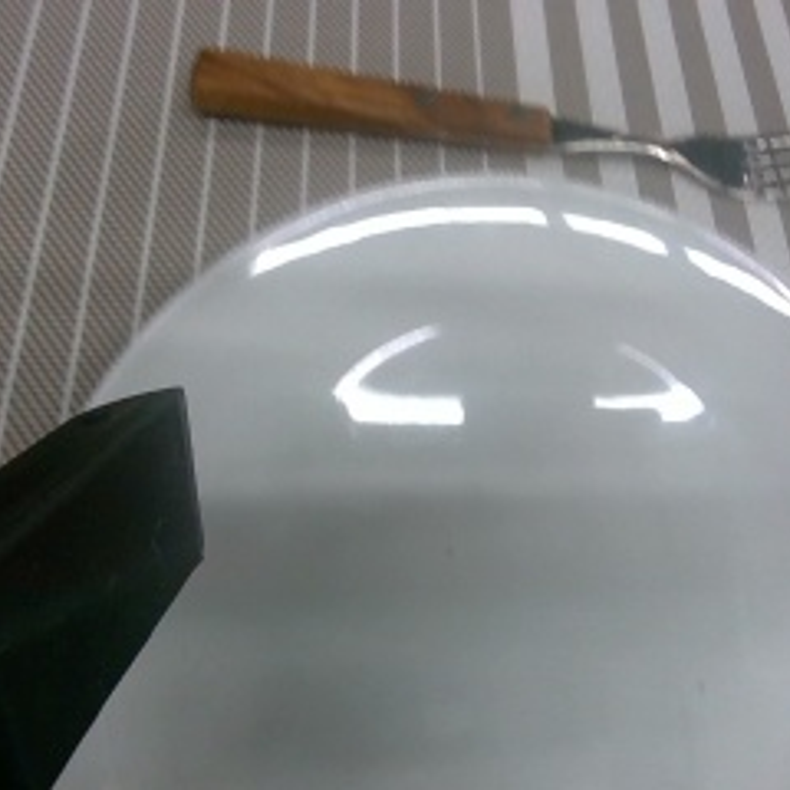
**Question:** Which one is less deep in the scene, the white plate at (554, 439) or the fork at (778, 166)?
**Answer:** white plate

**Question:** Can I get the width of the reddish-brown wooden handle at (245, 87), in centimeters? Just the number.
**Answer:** 1.6

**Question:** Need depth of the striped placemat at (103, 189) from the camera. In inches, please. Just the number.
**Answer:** 7.3

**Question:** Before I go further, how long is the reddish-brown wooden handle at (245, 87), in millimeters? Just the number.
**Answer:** 97

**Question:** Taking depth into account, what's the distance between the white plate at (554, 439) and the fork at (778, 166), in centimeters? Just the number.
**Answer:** 12.5

